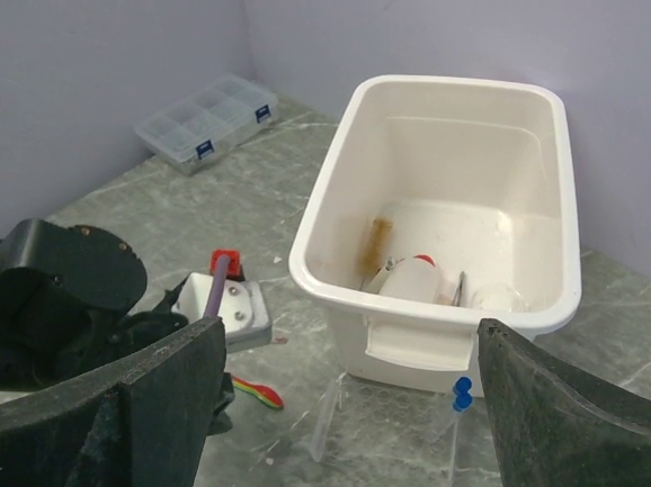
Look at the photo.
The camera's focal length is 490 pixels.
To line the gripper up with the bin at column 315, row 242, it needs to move 4.0 centimetres to the left.
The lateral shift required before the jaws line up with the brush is 1.3 centimetres to the right.
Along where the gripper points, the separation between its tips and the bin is 21.0 centimetres.
